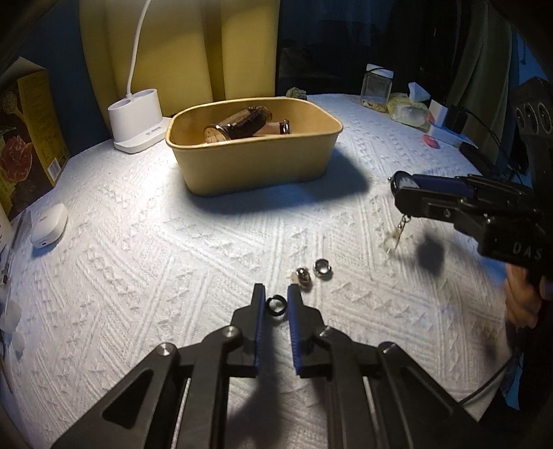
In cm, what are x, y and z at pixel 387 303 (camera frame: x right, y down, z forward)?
(8.1, 4.8, 13.0)

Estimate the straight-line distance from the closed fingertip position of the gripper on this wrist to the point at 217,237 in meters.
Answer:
0.06

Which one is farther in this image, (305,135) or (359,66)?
(359,66)

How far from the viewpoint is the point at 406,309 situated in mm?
126

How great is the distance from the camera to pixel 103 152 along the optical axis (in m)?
0.25

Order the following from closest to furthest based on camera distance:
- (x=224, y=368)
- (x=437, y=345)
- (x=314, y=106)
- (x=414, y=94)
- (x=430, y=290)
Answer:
1. (x=224, y=368)
2. (x=437, y=345)
3. (x=430, y=290)
4. (x=314, y=106)
5. (x=414, y=94)

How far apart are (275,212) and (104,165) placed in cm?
26.6

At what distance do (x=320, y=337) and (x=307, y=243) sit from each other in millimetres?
92

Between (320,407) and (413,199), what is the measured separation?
0.14 metres

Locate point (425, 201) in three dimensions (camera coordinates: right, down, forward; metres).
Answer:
(0.094, -0.021, 0.105)

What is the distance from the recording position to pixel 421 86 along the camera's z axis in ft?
1.03

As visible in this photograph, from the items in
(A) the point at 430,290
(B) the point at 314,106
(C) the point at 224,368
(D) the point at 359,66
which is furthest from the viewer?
(D) the point at 359,66

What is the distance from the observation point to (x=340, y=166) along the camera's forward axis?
0.750ft

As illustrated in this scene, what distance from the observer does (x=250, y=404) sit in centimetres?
8.9

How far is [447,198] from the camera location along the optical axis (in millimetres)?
94

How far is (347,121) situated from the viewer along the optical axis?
326 mm

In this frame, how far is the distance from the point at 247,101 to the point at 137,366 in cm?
26.7

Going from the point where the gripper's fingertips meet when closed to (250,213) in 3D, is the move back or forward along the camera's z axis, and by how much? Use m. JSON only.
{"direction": "forward", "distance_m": 0.046}

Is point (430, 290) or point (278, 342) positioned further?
point (430, 290)

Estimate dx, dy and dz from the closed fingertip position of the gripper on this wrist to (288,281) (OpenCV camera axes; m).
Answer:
(0.010, -0.004, 0.009)

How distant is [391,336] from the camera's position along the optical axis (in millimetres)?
115

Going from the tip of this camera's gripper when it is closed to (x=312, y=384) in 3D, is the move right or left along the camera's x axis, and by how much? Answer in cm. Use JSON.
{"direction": "right", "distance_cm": 2.3}

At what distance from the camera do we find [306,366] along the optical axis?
6.7 centimetres

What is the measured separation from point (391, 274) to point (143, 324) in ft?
0.59

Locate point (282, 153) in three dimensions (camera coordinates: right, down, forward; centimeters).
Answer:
(0.7, -6.8, 16.5)

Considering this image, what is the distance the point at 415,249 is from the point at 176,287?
19.7 cm

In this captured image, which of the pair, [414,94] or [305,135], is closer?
[305,135]
